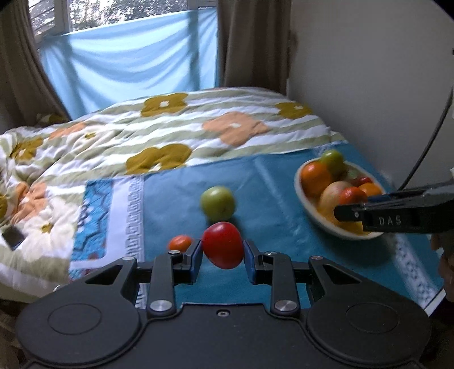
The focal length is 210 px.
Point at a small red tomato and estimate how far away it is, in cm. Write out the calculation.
Pixel: (221, 240)
Opposite edges: (213, 225), (234, 267)
Apparent span = √((234 - 213)² + (267 - 225)²) = 47 px
True span ≈ 3.2 cm
Depth = focal length × true span / apparent span = 210 × 3.2 / 47 = 14.3 cm
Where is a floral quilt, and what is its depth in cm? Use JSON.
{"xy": [48, 165], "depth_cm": 73.5}
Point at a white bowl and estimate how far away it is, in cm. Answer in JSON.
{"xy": [319, 219], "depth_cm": 29.1}
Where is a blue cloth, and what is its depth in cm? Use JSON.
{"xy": [96, 68], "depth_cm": 109.5}
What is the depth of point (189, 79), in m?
1.414
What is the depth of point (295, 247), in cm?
29.4
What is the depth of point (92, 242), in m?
0.291
